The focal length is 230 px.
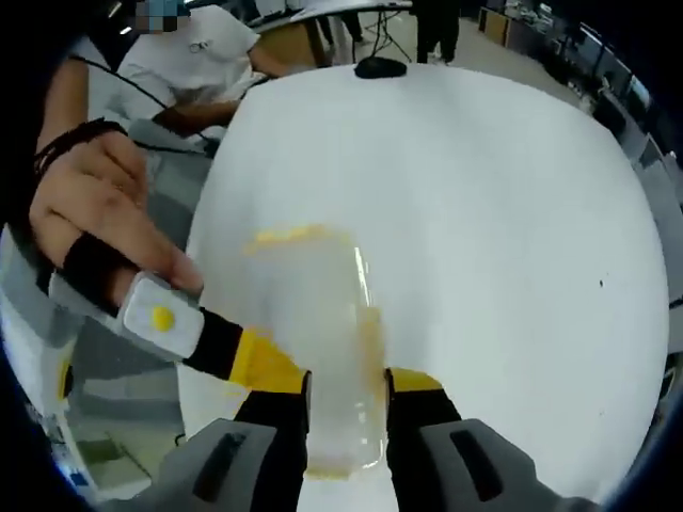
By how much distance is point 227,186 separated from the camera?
27.5cm

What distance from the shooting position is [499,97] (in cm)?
27.2

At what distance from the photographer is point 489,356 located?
17.0 centimetres

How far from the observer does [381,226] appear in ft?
0.73

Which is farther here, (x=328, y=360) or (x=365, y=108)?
(x=365, y=108)

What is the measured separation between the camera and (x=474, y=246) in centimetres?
20.3

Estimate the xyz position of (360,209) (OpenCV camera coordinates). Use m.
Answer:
(0.017, -0.056, 0.232)

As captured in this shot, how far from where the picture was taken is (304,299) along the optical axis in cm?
21.3

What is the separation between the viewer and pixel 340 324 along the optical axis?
0.20 meters

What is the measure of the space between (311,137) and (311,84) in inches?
6.94

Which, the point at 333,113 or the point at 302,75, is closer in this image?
the point at 333,113

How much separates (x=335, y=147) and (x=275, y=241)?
0.14 m

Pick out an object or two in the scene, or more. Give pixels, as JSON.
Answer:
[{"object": "white shirt", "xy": [187, 64]}]

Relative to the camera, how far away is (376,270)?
0.21 metres

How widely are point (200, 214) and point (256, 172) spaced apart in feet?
0.33

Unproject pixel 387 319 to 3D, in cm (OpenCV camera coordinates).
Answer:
(4.0, 5.1, 19.6)

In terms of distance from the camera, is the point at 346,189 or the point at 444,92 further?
the point at 444,92

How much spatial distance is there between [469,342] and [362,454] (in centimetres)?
14.9
